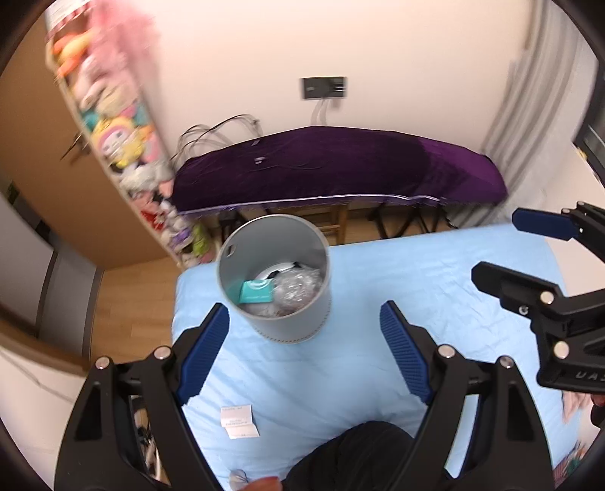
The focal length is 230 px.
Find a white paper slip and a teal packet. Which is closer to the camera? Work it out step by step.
White paper slip: at (239, 421), depth ≈ 45.1 cm
Teal packet: at (256, 293), depth ≈ 52.4 cm
Compare the depths: 45.1 < 52.4
Closer: white paper slip
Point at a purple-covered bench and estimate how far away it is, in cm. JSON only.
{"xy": [340, 178], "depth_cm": 76.1}
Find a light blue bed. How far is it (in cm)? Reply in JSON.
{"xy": [340, 363], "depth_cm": 54.8}
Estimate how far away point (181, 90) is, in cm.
59.7
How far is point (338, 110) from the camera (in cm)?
77.8
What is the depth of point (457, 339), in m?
0.538
